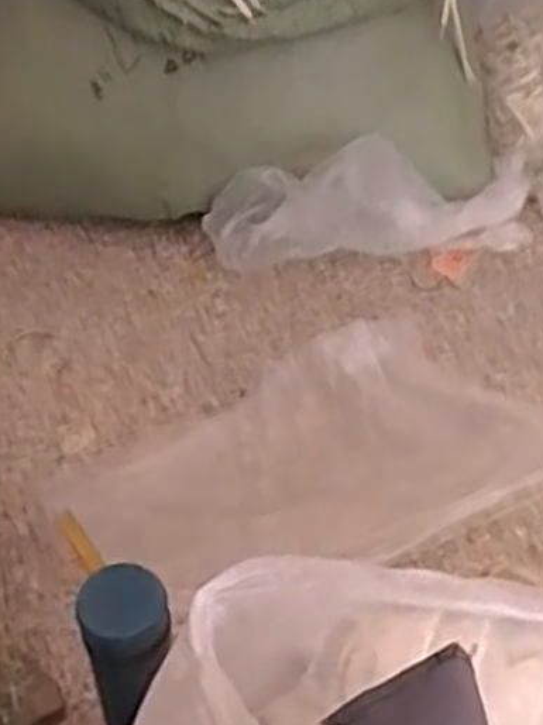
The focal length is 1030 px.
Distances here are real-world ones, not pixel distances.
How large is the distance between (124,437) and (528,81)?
25.87 inches

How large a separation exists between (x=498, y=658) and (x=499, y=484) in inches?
19.23

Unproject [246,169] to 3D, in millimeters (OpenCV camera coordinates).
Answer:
(-31, -230, 1227)

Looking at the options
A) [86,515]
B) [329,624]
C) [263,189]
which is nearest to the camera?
[329,624]

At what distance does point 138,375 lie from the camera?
1.170m

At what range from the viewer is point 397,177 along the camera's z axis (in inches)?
45.12

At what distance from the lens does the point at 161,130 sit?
3.950 feet

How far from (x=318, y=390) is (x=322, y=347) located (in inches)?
1.74

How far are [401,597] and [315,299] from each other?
28.57 inches

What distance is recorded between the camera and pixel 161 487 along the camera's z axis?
1.001m

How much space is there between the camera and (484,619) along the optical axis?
1.799 ft

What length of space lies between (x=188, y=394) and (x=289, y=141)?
33.6cm

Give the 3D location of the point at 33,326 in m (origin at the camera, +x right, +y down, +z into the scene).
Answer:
(-0.284, -0.043, 1.217)

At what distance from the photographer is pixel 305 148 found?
1.243 metres

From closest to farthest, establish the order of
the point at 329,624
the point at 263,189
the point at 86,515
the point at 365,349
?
the point at 329,624 → the point at 86,515 → the point at 365,349 → the point at 263,189

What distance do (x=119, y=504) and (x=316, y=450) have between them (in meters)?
0.212

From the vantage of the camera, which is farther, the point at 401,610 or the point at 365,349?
the point at 365,349

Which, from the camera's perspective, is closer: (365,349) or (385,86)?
(365,349)

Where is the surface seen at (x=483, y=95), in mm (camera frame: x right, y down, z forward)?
(262, -332, 1290)

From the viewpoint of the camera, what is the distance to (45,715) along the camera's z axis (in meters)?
0.738

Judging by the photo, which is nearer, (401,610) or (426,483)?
(401,610)

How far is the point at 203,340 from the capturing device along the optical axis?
1.186 metres

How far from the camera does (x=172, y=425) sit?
1080mm
